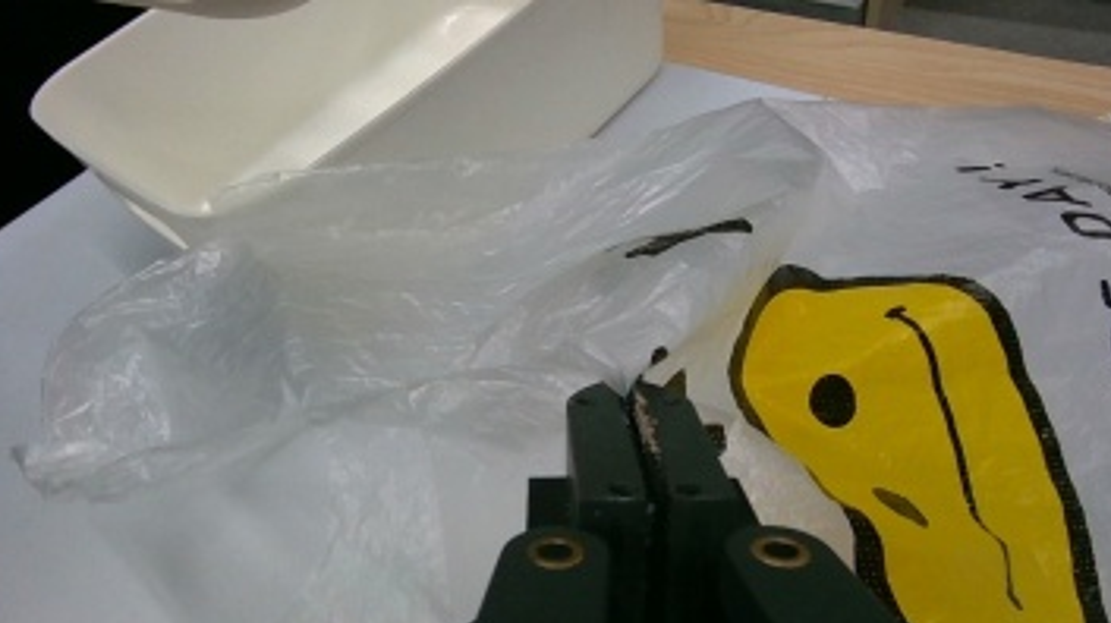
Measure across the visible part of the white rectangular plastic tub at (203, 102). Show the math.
Actual size ≈ 27.5 cm
Edge pixels: (49, 134), (627, 100)
Apparent size = √((627 − 49)² + (134 − 100)²) = 579 px
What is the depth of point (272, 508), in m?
0.273
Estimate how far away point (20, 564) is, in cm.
28.5
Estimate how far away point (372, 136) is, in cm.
24.5
